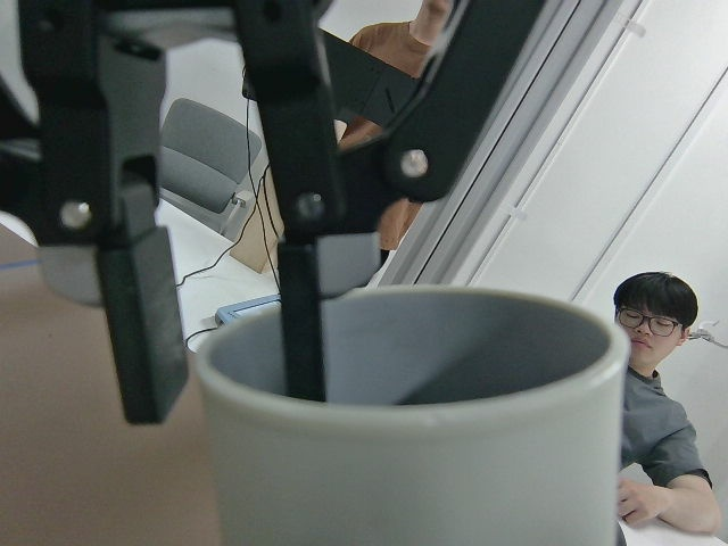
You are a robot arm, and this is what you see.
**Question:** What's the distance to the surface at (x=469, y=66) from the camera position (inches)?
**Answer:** about 3.6 inches

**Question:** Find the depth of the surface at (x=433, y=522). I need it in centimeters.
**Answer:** about 8.6 centimeters

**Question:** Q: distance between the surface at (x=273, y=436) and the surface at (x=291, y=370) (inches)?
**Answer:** about 1.1 inches

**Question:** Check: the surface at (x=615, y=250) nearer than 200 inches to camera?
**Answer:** yes

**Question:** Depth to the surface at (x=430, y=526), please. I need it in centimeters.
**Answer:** about 8.6 centimeters

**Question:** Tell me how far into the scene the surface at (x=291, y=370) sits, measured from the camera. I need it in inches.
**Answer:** about 4.6 inches

